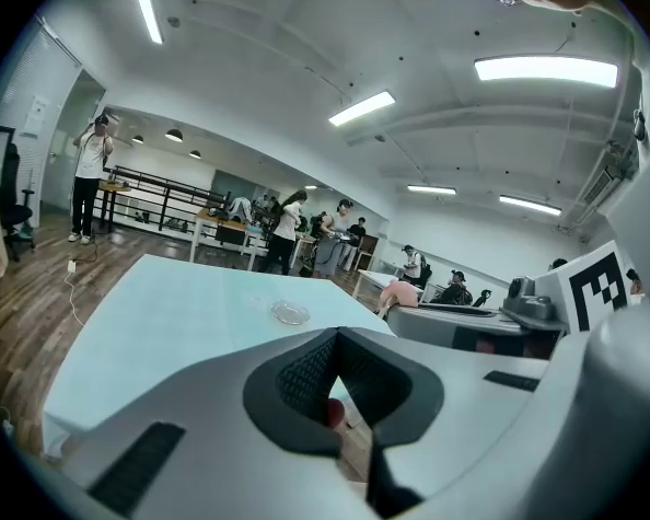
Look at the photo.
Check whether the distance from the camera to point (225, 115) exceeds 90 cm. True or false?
true

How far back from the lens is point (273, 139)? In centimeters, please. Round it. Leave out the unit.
267

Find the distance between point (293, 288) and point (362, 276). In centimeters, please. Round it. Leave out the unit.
132

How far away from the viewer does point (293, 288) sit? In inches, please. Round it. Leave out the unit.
36

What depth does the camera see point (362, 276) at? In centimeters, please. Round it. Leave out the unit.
206

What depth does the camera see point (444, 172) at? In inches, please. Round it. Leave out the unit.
117

